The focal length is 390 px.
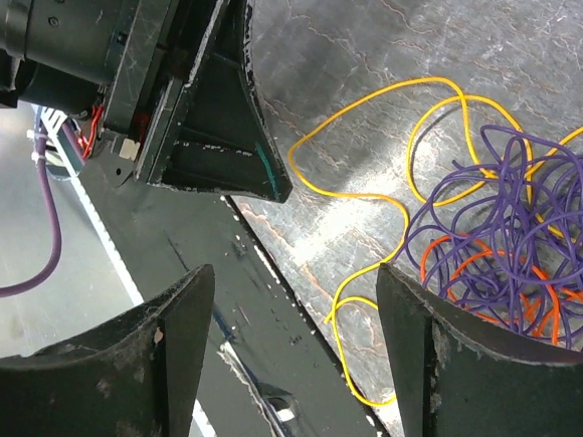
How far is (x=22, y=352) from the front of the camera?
0.407 m

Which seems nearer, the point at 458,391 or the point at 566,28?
the point at 458,391

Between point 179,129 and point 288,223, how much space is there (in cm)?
11.5

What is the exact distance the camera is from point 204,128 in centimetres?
18.2

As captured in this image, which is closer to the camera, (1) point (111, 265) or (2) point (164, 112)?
(2) point (164, 112)

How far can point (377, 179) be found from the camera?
0.766 feet

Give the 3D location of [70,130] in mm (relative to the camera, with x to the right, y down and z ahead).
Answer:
(-211, -84, 379)

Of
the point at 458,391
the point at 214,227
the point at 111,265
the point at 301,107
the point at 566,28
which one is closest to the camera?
the point at 458,391

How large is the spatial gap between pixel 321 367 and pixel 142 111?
181 mm

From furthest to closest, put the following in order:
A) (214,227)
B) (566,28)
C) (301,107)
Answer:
1. (214,227)
2. (301,107)
3. (566,28)

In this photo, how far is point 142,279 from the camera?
322mm

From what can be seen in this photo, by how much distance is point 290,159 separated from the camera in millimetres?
262

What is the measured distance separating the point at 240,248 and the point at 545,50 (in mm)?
212

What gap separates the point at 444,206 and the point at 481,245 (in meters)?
0.028

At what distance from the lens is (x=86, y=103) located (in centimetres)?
33.1

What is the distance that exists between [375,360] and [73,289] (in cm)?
28.8

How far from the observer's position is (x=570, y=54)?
0.188 m

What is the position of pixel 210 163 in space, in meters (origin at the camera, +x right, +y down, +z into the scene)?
(-0.039, -0.027, 0.192)

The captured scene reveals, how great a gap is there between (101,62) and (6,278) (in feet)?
1.215

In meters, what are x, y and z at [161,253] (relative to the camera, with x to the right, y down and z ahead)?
(-0.103, 0.028, 0.313)

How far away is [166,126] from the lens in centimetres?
16.1

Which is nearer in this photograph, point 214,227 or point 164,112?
point 164,112

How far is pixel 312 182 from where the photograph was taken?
254 mm
